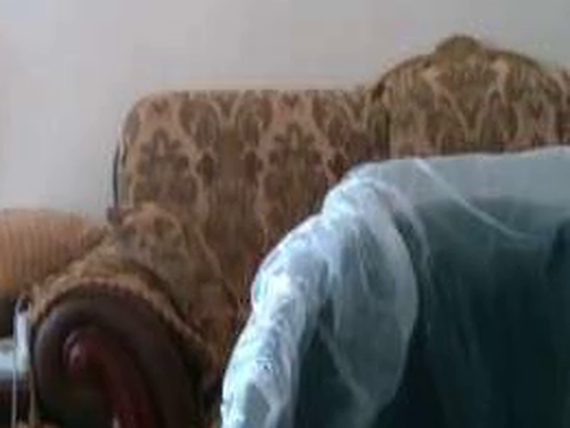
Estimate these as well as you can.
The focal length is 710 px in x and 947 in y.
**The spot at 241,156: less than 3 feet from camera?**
Nope.

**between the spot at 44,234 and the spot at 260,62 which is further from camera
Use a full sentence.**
For the spot at 44,234 versus the spot at 260,62, the deeper object is the spot at 260,62.

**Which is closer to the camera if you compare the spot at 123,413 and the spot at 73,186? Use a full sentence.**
Of the spot at 123,413 and the spot at 73,186, the camera is closer to the spot at 123,413.

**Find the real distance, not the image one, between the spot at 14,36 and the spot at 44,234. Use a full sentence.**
The Euclidean distance from the spot at 14,36 to the spot at 44,234 measures 2.0 feet.

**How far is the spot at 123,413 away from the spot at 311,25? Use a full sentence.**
The distance of the spot at 123,413 from the spot at 311,25 is about 4.0 feet.

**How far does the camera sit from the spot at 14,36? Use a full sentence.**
Seen from the camera, the spot at 14,36 lies at a depth of 7.0 feet.

